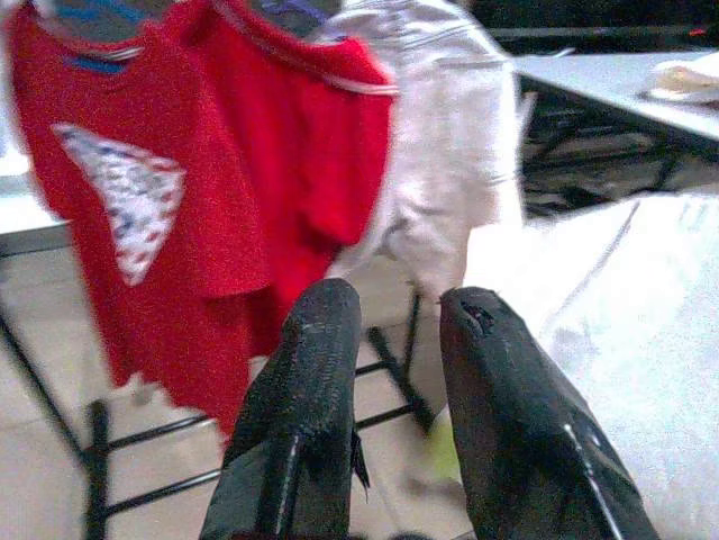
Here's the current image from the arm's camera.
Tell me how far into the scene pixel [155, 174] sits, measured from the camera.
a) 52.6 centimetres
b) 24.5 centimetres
a
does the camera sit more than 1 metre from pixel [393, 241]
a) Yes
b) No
b
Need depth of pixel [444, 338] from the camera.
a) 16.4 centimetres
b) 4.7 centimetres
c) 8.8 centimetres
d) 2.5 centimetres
c
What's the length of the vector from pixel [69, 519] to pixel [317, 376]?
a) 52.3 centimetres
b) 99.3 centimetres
b
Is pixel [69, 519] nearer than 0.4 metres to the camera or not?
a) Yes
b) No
b
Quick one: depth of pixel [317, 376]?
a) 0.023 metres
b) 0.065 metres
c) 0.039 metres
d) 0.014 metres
b
